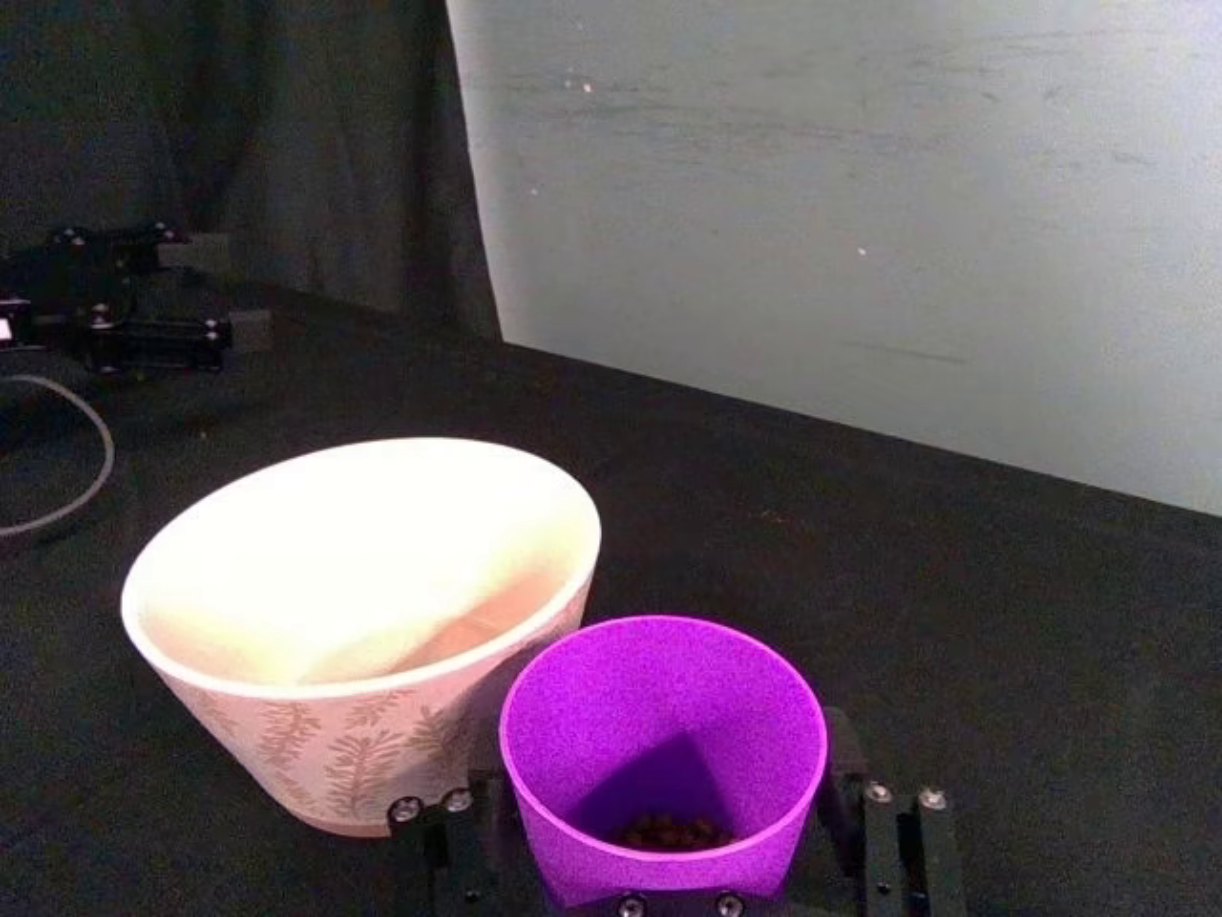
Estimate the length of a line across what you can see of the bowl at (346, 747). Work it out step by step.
Physical size ≈ 13.2 cm
Edges: (224, 745), (523, 453)
Apparent size = sqrt((523 - 224)^2 + (745 - 453)^2) = 418 px
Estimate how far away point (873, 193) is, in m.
0.677
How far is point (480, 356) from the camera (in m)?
0.585
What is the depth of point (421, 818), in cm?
12.9
